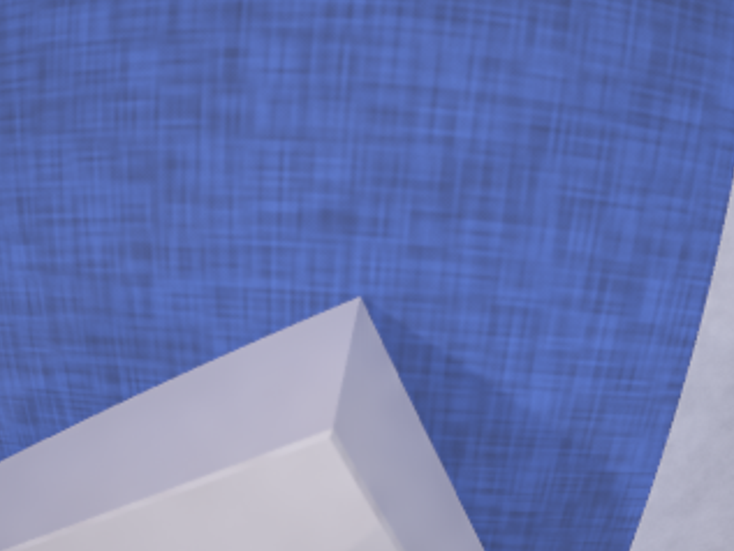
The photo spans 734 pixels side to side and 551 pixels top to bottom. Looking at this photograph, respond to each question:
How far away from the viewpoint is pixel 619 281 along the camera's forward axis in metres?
0.130

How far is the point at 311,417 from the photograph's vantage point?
0.087m

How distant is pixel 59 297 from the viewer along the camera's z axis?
0.139 metres

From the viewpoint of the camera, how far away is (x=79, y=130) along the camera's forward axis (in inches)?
5.00

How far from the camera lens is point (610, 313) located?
0.132 metres
